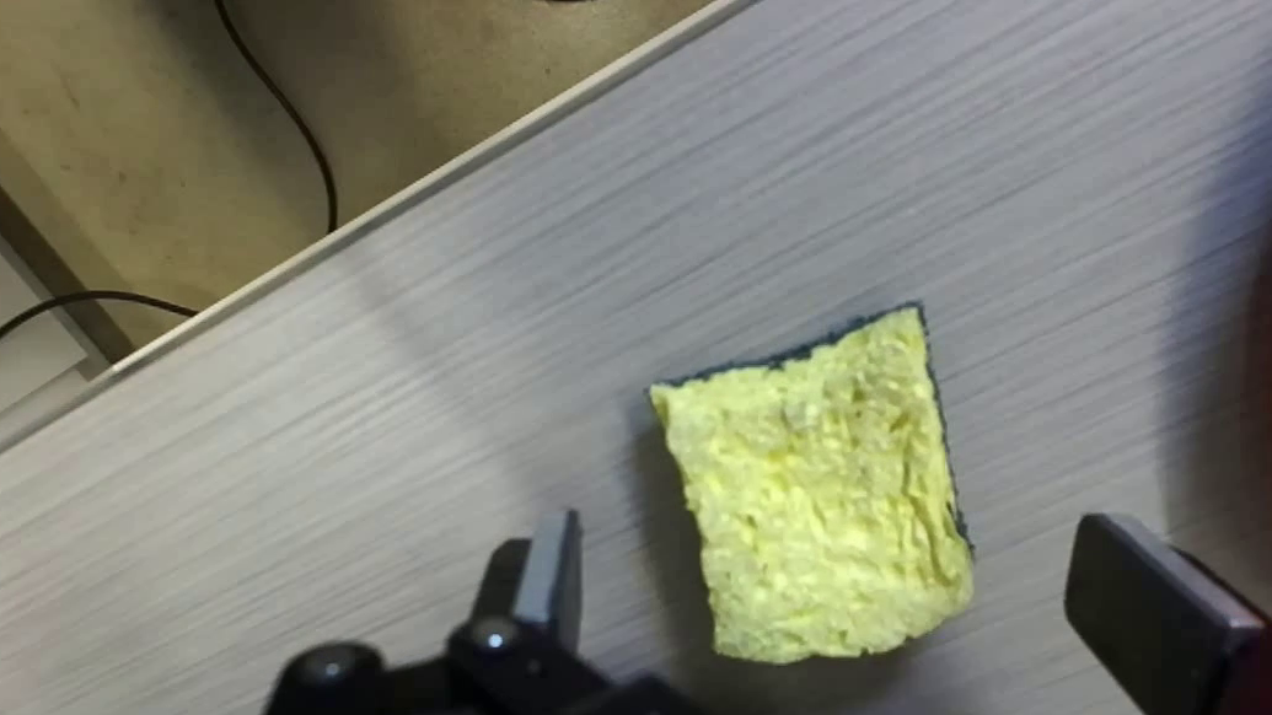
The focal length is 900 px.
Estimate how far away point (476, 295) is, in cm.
17.2
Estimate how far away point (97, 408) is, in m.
0.184
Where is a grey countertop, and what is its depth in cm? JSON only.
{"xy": [393, 407], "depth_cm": 18.3}
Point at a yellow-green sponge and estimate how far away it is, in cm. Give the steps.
Position in the image: (816, 490)
Opposite edges: (785, 358), (862, 655)
Size in pixels = √((862 - 785)² + (655 - 358)²) = 307 px
True size ≈ 6.3 cm
Depth = focal length × true size / size in pixels = 900 × 6.3 / 307 = 18.5 cm
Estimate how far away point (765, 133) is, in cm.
15.9
